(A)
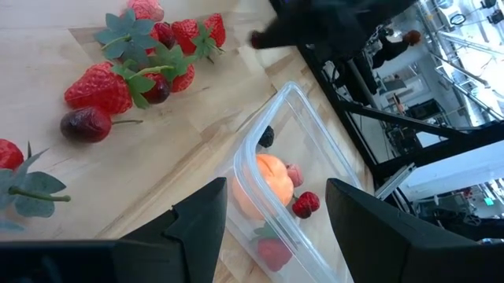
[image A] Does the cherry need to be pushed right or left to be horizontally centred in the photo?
right
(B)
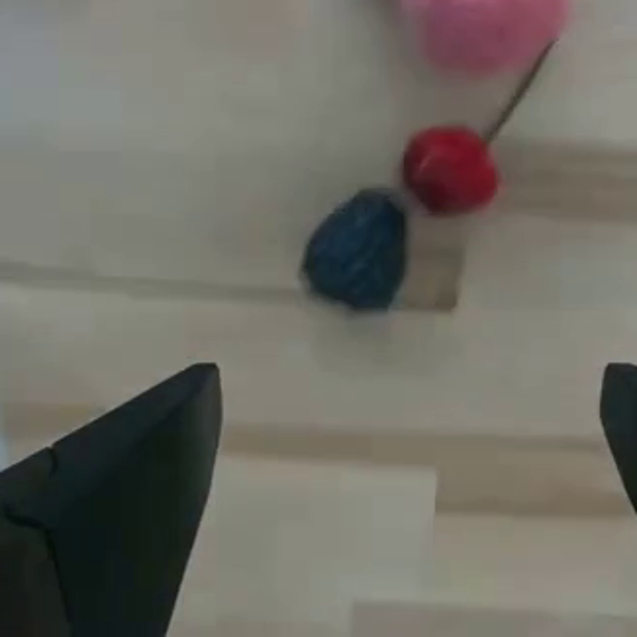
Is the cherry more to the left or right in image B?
right
